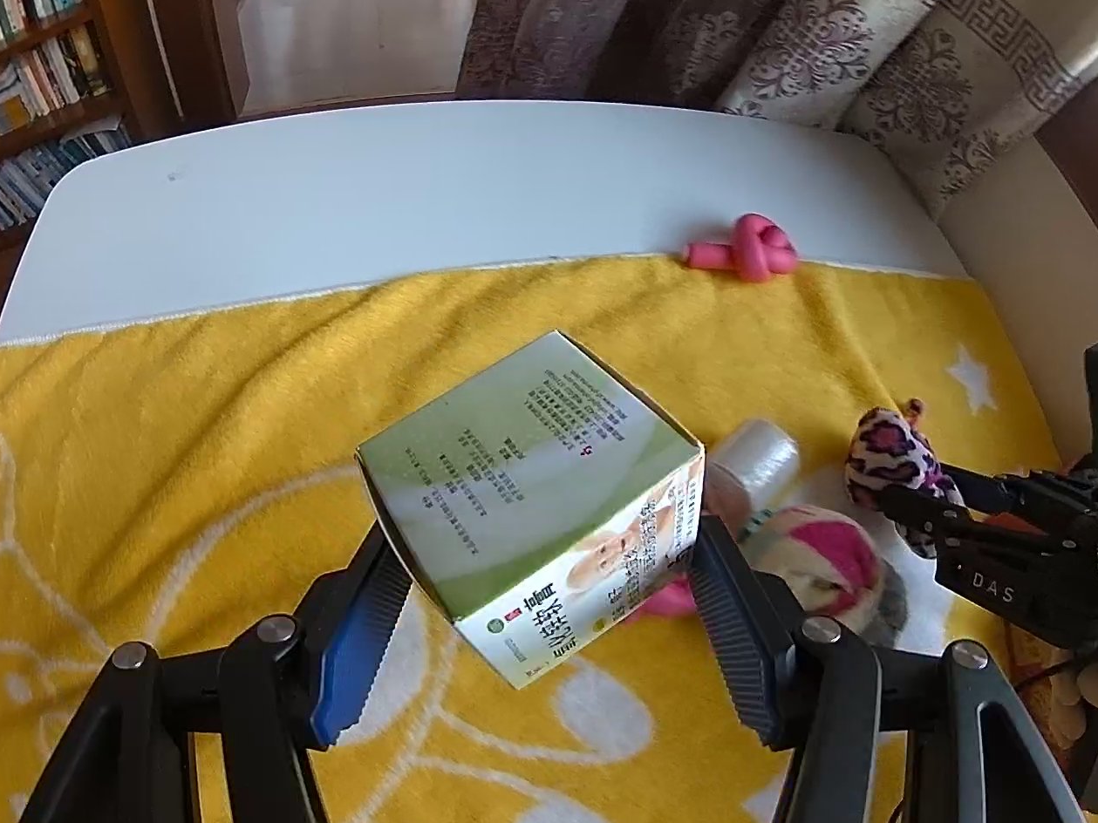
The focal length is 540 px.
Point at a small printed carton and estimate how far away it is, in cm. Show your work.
Pixel: (539, 495)
Edges: (416, 583), (667, 415)
Size in the image = √((667 - 416)² + (583 - 415)²) = 302 px
Physical size ≈ 5.3 cm
Distance = focal length · physical size / size in the image = 540 · 5.3 / 302 = 9.5 cm
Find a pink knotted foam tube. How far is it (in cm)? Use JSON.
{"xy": [761, 251], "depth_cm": 30.0}
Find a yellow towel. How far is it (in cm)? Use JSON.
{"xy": [160, 484], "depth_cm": 19.9}
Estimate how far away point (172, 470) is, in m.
0.204
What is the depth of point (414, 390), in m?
0.247
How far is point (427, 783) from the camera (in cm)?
16.8
